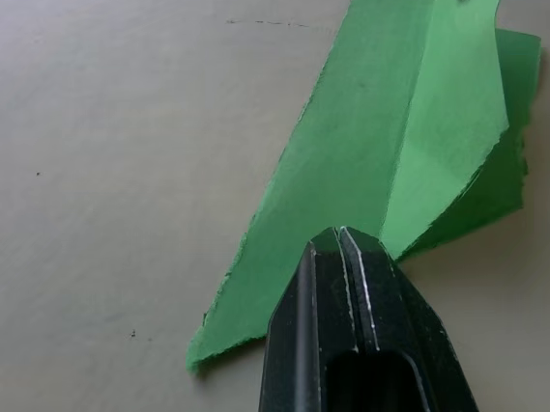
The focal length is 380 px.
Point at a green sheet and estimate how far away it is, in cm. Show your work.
Pixel: (402, 153)
Endpoints: (285, 149), (464, 233)
Size in pixels = sqrt((464 - 285)**2 + (233 - 149)**2) = 198 px
Physical size ~ 5.9 cm
Distance = focal length * physical size / size in pixels = 380 * 5.9 / 198 = 11.3 cm
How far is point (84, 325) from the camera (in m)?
0.09
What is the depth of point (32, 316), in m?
0.09
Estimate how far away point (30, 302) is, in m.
0.10
